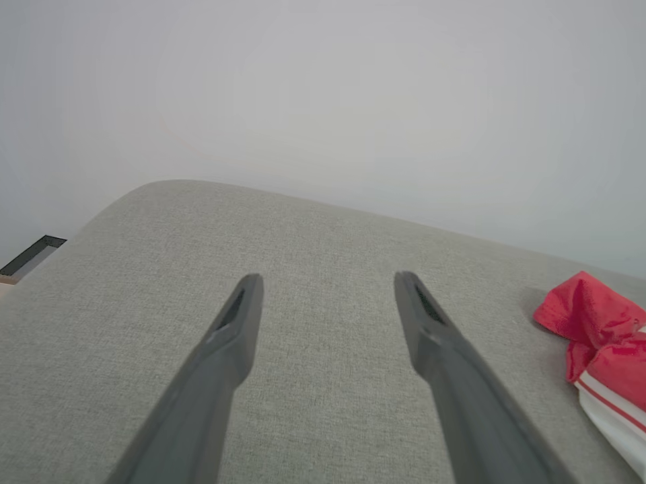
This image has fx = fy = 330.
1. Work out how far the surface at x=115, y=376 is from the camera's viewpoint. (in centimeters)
Approx. 22.5 centimeters.
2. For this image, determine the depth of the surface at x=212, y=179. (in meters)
Approx. 0.606 meters.
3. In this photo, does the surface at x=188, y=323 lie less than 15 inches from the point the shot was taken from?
Yes.
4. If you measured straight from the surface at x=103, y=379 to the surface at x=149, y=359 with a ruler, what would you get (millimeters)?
Approx. 29 millimeters.
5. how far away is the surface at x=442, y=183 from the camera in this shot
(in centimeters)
Approx. 58.8 centimeters.
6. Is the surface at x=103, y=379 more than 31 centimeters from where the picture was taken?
No.
